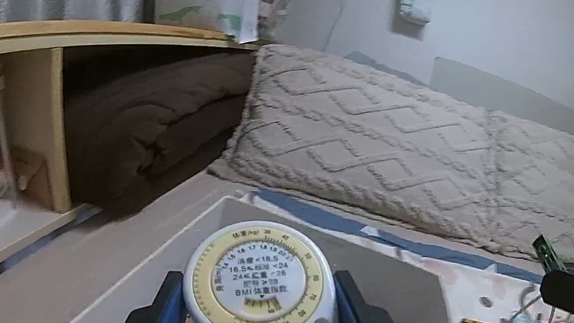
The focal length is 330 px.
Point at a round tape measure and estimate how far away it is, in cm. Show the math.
Pixel: (259, 294)
Opposite edges: (184, 298), (335, 287)
Apparent size = √((335 − 184)² + (298 − 287)²) = 151 px
True size ≈ 5.0 cm
Depth = focal length × true size / apparent size = 330 × 5.0 / 151 = 10.9 cm
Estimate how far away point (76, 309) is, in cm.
32.6
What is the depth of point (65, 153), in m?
0.445
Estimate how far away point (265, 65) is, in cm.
78.7
